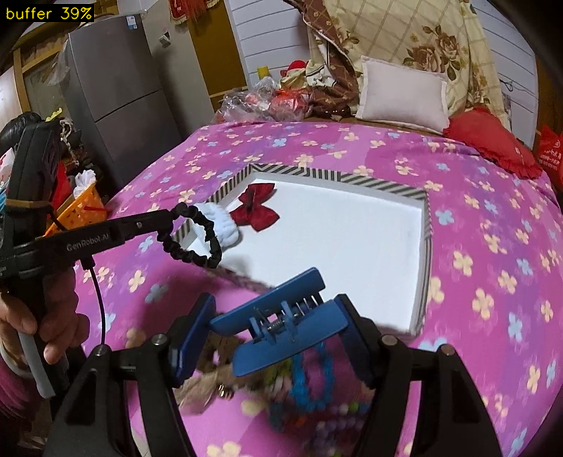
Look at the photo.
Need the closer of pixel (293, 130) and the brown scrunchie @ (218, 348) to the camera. brown scrunchie @ (218, 348)
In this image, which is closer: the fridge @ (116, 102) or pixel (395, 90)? pixel (395, 90)
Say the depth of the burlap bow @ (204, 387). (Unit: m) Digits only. 0.156
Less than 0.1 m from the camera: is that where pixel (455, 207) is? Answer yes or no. No
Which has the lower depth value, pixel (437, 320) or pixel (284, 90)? pixel (437, 320)
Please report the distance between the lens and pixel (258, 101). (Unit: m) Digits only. 0.878
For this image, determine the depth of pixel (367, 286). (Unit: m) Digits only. 0.221
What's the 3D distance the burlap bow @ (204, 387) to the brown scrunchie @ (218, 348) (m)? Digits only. 0.042
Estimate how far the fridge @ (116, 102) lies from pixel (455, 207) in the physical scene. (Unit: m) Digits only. 1.540
